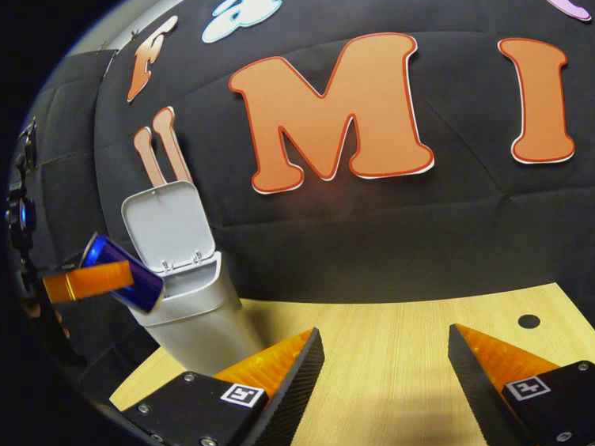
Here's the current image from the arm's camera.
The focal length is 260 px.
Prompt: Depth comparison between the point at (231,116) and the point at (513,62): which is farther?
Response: the point at (231,116)

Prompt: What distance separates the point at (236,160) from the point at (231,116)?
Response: 4.5 inches

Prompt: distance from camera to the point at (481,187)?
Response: 15.4 inches

